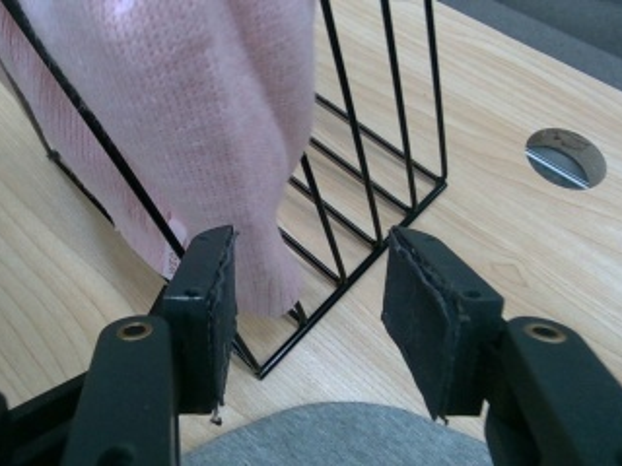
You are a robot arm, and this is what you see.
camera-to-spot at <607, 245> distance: 25.7cm.
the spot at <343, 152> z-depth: 27.1cm.
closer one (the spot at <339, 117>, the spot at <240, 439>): The spot at <240, 439>.
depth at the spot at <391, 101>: 29.8cm.
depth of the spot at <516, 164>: 28.0cm.
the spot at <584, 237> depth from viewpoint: 25.8cm.
